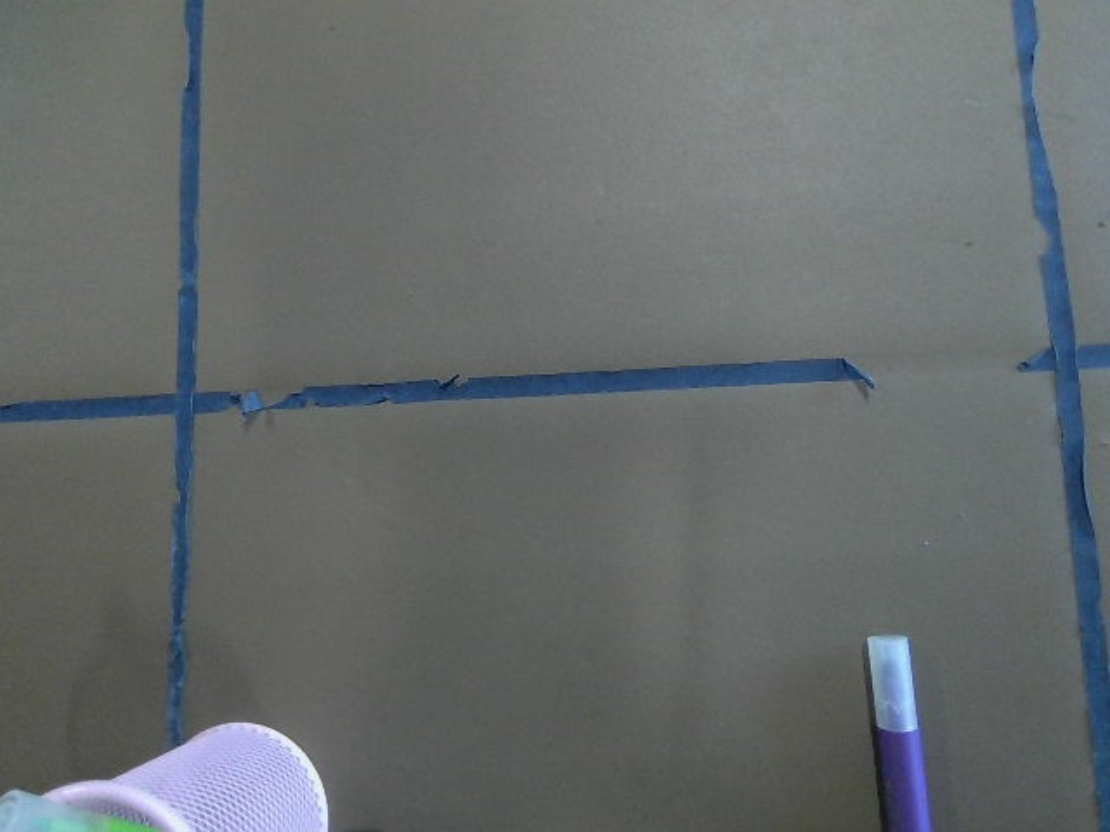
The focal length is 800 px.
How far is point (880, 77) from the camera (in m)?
0.366
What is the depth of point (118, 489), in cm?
38.5
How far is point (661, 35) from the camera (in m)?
0.381
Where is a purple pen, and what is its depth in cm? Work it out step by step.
Location: (899, 758)
Edges: (872, 736), (917, 732)
Span in pixels = √((917 − 872)² + (736 − 732)²) = 45 px
True span ≈ 1.7 cm
Distance from the camera = focal length × true span / span in pixels = 800 × 1.7 / 45 = 30.2 cm
